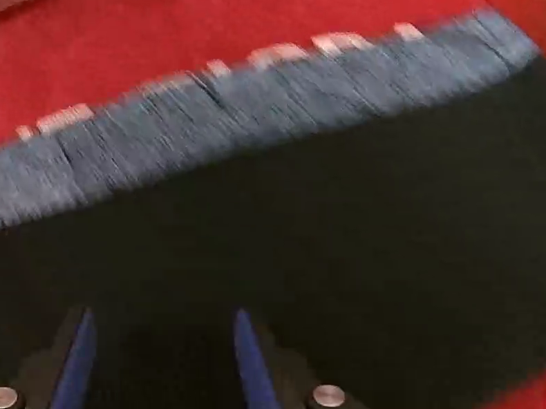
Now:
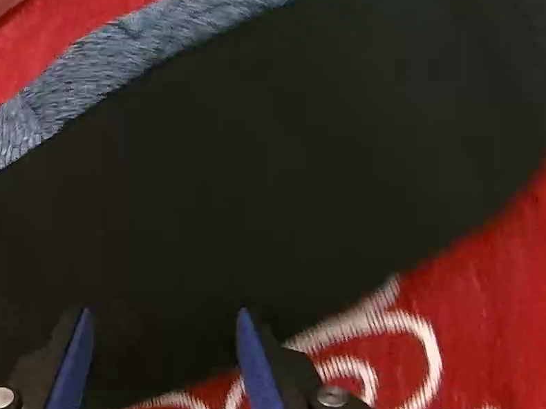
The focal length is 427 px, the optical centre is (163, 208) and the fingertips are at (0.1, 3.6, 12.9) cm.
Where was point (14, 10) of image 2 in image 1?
[32, 3]
